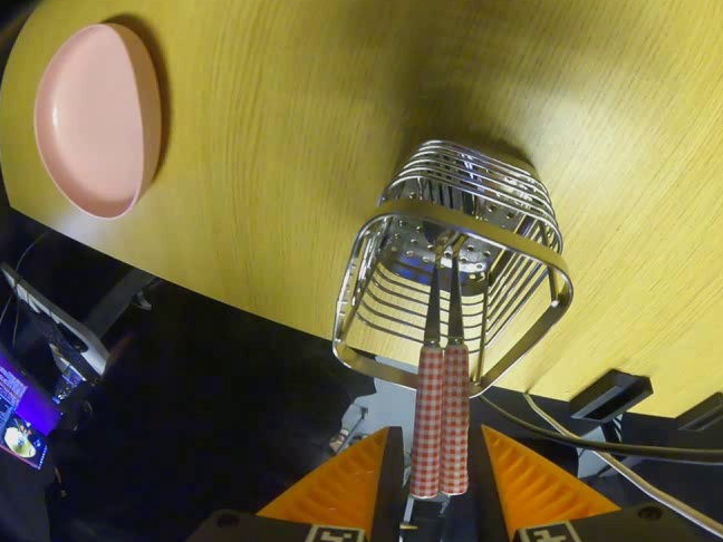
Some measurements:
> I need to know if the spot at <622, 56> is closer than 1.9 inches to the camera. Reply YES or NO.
NO.
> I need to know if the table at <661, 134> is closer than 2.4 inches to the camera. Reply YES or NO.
NO.
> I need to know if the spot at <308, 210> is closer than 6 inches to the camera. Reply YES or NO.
NO.
